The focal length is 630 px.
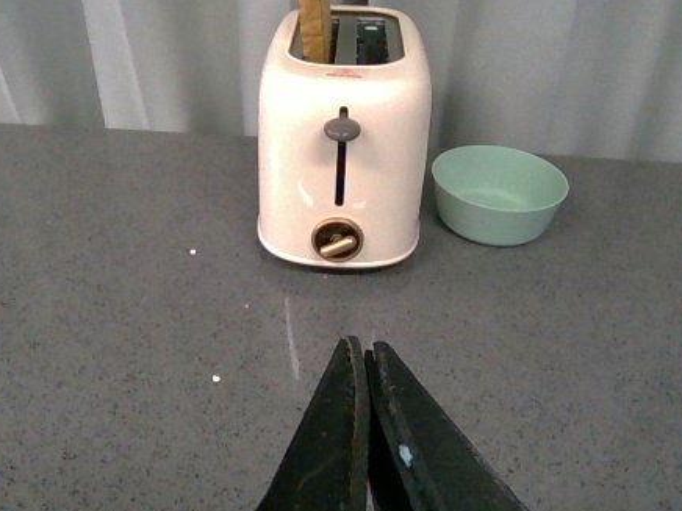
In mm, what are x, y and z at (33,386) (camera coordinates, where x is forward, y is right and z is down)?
(398, -201, 86)

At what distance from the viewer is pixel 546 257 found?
549mm

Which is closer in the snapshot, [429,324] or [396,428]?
[396,428]

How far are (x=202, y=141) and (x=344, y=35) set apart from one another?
0.847 ft

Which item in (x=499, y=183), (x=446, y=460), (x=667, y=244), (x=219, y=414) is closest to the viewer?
(x=446, y=460)

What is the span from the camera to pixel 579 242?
1.874 ft

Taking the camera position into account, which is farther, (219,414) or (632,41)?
(632,41)

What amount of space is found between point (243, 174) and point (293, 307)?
0.750 ft

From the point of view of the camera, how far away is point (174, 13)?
656 millimetres

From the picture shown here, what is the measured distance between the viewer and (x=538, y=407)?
40.7 cm

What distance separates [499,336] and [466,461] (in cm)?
40.2

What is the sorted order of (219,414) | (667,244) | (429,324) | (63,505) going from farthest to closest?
(667,244)
(429,324)
(219,414)
(63,505)

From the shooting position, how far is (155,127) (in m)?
0.726

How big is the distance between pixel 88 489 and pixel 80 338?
13.0cm

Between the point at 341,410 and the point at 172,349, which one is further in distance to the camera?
the point at 172,349

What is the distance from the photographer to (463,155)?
61.3 cm

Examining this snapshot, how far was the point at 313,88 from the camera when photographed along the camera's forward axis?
42.2 centimetres

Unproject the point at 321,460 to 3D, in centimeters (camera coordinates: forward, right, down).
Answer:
(7.1, -0.2, 2.3)

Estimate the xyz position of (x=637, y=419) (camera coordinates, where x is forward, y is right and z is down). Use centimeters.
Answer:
(40.4, 18.5, 10.2)

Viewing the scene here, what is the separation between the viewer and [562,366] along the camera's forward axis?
1.440 ft

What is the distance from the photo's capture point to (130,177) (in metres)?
0.640

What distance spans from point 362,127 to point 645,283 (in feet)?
0.909

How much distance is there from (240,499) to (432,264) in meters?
0.263
